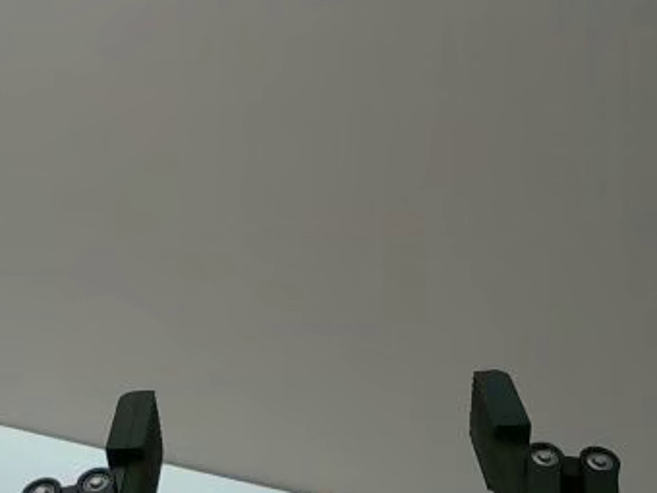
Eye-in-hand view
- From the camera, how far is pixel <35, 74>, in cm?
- Looks like 48.9 cm.
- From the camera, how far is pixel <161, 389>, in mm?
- Looks like 538 mm.
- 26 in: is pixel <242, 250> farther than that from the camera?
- No
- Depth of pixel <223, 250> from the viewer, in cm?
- Maybe 47.6 cm.
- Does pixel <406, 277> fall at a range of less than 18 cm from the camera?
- No
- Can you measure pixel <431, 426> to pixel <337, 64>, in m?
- My estimate is 0.216 m.
